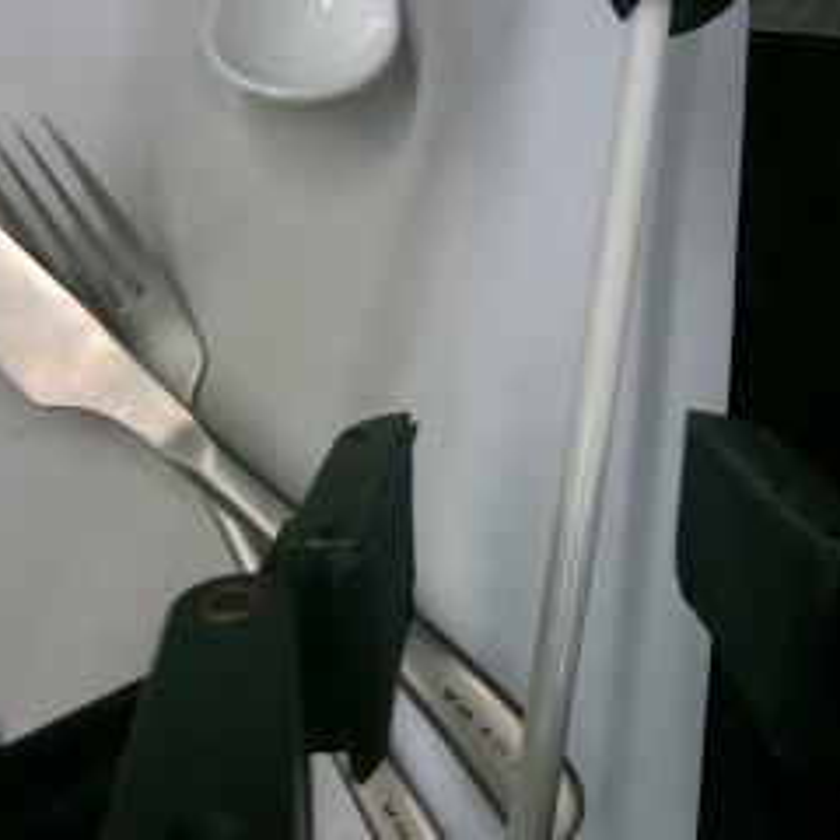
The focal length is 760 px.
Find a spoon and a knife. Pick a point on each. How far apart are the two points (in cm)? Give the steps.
Spoon: pixel (299, 50), depth ≈ 17.4 cm
Knife: pixel (57, 351), depth ≈ 15.3 cm
Difference across the image ≈ 8.4 cm
Depth difference = 17.4 − 15.3 = 2.1 cm
Distance = √(difference across the image² + depth difference²) = √(8.4² + 2.1²) = 8.7 cm
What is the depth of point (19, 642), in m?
0.156
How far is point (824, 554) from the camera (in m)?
0.073
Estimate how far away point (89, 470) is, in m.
0.164
